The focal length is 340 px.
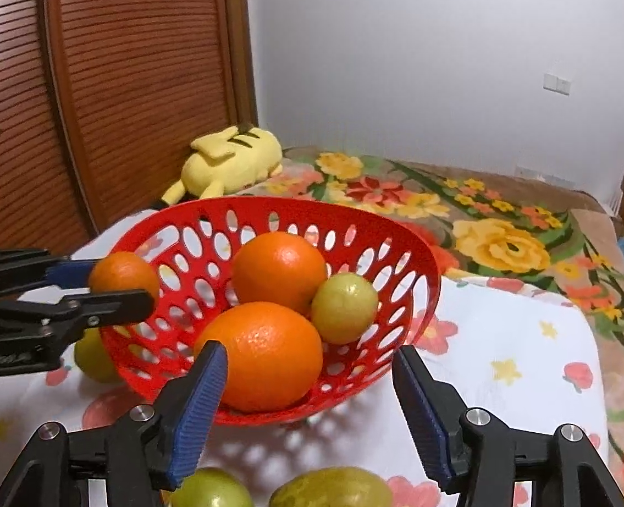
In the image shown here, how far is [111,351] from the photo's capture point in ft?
0.570

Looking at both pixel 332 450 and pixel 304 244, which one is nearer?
pixel 332 450

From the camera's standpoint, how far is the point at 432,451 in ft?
0.231

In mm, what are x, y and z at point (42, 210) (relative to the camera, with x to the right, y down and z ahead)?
(-704, -116, 676)

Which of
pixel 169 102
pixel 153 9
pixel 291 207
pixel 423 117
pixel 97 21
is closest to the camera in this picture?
pixel 291 207

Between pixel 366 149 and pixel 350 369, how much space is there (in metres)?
2.082

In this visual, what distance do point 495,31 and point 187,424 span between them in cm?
210.4

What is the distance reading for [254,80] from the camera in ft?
7.061

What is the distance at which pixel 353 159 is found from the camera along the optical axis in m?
1.387

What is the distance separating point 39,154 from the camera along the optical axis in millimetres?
629

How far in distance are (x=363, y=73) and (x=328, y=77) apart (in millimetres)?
232

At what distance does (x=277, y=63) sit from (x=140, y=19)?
4.749 ft

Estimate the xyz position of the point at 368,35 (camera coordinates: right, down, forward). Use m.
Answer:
(0.336, -1.301, 1.702)

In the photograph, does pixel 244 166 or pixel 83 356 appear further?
pixel 244 166

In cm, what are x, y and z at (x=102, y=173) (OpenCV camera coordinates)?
(-58.3, -22.6, 79.8)

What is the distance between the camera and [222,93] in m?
1.178

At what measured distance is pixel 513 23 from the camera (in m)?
1.297

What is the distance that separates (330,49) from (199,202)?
6.459 ft

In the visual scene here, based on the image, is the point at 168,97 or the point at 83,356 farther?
the point at 168,97

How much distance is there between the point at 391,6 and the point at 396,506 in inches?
83.99

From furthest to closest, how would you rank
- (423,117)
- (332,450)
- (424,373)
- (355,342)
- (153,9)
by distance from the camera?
(423,117), (153,9), (355,342), (332,450), (424,373)

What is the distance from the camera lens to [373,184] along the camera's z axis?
1218 mm

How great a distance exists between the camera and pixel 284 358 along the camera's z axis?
0.657 feet
